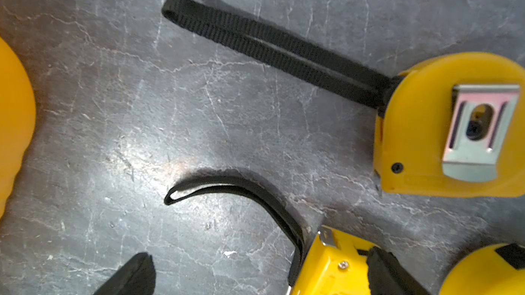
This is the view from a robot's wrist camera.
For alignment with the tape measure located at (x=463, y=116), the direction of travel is right.
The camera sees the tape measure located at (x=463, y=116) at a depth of 9.4 cm.
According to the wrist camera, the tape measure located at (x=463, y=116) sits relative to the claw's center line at 5.0 cm up.
